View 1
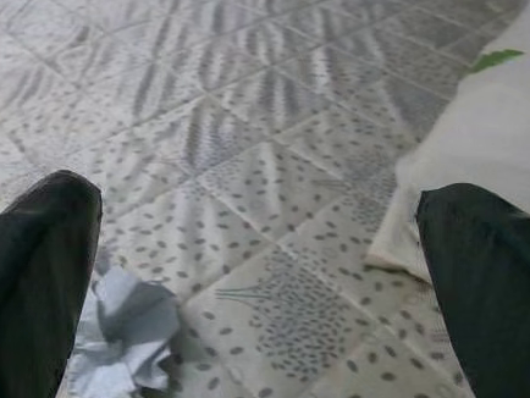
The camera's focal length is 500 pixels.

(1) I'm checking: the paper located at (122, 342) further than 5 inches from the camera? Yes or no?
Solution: Yes.
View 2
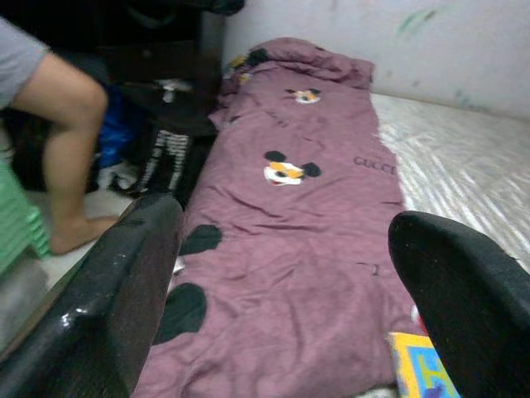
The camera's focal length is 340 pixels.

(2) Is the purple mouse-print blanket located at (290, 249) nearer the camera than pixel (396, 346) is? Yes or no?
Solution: No.
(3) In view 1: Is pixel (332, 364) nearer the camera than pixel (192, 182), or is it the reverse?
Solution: pixel (332, 364)
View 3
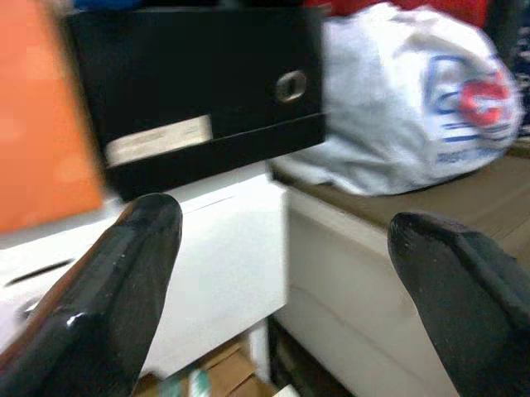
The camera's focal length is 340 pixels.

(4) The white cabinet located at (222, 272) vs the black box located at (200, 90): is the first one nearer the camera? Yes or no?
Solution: No.
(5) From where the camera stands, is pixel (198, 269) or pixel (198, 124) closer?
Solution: pixel (198, 124)
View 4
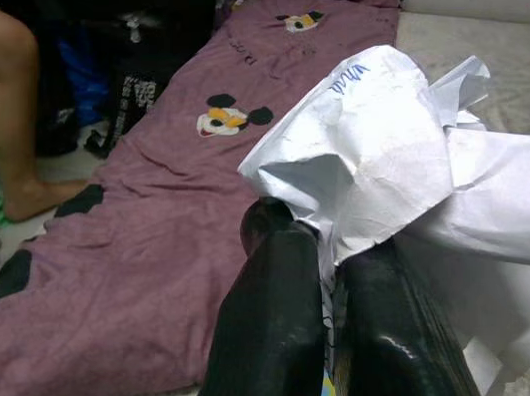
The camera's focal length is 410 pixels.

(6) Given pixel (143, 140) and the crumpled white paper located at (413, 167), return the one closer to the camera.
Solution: crumpled white paper located at (413, 167)
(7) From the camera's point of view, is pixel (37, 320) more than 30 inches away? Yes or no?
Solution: No.
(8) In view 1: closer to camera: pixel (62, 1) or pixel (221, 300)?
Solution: pixel (221, 300)
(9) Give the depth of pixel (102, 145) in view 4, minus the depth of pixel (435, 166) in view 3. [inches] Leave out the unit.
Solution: 33.2
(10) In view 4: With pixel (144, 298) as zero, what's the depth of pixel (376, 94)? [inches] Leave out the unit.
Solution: -11.7
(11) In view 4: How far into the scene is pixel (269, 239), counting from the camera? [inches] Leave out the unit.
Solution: 2.7
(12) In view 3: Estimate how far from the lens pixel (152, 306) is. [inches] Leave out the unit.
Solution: 3.0
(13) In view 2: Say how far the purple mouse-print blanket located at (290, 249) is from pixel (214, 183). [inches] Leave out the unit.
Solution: 9.3
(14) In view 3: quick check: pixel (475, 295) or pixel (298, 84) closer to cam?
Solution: pixel (475, 295)
